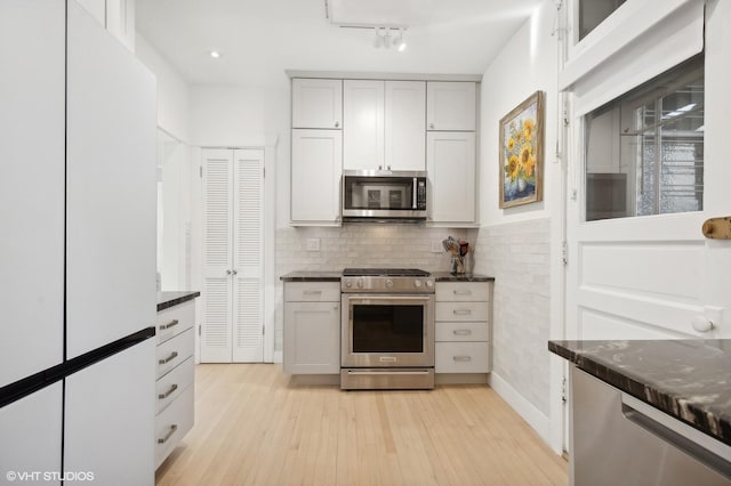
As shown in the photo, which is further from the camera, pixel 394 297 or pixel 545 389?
pixel 394 297

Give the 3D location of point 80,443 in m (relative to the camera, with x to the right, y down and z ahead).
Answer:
(-0.81, 0.57, 1.08)

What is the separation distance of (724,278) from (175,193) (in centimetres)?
384

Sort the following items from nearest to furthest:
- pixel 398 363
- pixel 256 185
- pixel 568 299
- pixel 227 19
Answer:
1. pixel 568 299
2. pixel 227 19
3. pixel 398 363
4. pixel 256 185

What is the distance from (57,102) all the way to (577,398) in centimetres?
151

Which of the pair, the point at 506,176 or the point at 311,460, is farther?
the point at 506,176

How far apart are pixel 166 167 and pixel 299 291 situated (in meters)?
1.80

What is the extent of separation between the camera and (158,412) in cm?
183

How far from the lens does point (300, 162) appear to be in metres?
3.47

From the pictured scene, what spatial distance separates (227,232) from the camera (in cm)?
380

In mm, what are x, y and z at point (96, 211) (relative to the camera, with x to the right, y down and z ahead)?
(-827, -97, 1156)

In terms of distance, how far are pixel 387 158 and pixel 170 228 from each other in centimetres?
217

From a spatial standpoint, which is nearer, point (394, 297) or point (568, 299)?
point (568, 299)

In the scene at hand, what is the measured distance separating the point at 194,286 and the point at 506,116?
10.7ft

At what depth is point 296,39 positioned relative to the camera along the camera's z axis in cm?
288

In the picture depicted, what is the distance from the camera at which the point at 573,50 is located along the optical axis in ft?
6.63

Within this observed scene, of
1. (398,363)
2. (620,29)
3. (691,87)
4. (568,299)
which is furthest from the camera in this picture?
(398,363)

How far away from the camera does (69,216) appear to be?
1.04 m

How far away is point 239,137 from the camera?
3793mm

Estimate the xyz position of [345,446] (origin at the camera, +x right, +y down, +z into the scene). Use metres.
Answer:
(-0.12, 1.21, 2.23)

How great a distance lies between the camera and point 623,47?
1554mm

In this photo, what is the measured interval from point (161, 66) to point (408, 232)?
2.63m

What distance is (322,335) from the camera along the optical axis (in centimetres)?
316
